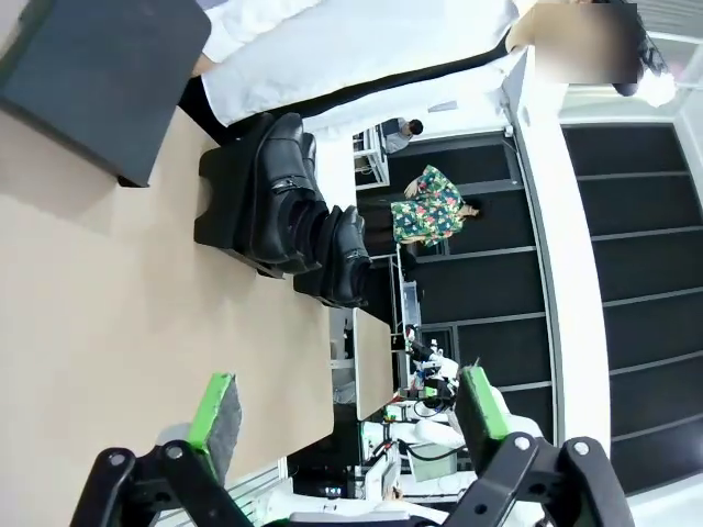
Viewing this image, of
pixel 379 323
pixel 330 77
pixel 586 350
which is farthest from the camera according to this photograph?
pixel 586 350

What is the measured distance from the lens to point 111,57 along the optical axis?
0.308 metres

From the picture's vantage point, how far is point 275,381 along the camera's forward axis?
81.0 centimetres

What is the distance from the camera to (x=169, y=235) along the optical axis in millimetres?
528

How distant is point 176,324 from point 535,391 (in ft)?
15.970

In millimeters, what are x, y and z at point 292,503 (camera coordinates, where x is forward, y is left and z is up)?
(918, 154, -616)

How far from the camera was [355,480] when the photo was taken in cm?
203.7

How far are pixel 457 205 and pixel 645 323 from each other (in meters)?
3.123

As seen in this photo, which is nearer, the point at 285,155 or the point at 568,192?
the point at 285,155

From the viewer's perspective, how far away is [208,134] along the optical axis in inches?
25.95

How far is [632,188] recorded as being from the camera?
4.157m

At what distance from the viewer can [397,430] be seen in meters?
2.096

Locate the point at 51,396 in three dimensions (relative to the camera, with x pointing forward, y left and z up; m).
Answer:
(0.296, 0.293, -0.124)

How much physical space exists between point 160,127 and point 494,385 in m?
4.918

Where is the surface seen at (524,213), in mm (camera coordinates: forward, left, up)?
(4668, -2181, 707)

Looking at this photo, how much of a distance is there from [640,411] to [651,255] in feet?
6.491

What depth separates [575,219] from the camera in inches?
171.21

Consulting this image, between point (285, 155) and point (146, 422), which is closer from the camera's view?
point (146, 422)

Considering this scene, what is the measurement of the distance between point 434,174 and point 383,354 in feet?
5.123

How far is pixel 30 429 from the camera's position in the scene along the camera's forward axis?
0.261 metres

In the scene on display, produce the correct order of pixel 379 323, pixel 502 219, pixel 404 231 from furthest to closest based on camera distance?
1. pixel 502 219
2. pixel 404 231
3. pixel 379 323

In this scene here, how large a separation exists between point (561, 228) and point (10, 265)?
505.1cm
